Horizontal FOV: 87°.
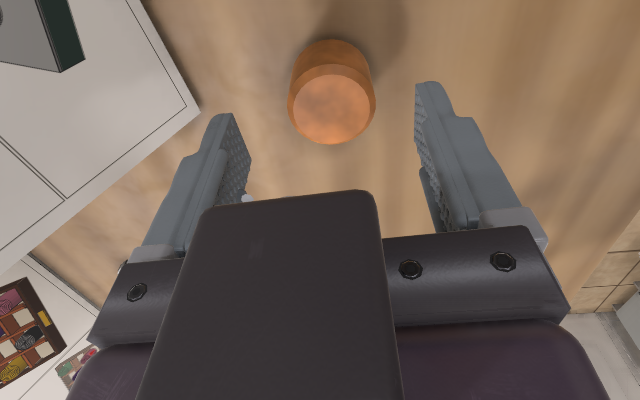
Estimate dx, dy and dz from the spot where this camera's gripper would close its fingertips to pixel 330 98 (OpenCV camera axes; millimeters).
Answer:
(3, -20, 25)

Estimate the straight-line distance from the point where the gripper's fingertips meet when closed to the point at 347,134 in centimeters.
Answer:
4.3

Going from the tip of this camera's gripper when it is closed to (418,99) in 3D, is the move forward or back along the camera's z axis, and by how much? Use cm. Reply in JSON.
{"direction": "back", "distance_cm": 2.1}

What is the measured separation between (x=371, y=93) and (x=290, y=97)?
43 millimetres

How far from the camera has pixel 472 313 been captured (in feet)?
0.20

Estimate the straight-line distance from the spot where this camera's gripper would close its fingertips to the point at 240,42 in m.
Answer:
0.09

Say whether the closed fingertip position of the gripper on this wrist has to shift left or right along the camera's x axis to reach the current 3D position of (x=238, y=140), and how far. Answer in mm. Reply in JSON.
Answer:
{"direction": "left", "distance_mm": 40}

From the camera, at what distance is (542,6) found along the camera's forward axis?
0.18 meters

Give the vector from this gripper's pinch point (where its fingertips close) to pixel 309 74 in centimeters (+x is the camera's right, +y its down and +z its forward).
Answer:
(-0.8, -3.0, 1.8)

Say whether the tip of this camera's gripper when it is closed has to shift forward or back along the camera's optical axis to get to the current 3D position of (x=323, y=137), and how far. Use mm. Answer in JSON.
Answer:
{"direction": "forward", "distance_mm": 42}

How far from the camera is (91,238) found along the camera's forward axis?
33.3 cm

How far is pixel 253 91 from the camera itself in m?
0.22

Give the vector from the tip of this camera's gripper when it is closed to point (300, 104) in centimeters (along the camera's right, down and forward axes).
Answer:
(-1.3, -1.7, 2.7)

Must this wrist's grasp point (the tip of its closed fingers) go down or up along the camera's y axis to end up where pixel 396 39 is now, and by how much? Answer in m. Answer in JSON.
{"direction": "up", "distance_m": 0.060}

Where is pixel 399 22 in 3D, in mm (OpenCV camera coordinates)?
(45, -101, 191)

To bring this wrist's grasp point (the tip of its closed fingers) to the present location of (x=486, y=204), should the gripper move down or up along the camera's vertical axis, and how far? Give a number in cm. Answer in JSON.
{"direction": "down", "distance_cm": 3.5}

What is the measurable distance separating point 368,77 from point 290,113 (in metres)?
0.05

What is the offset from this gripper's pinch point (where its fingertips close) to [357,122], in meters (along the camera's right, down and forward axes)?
(0.018, -0.009, 0.035)

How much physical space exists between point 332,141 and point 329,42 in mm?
55

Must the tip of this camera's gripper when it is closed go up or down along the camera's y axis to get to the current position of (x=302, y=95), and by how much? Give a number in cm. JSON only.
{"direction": "up", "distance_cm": 2.1}
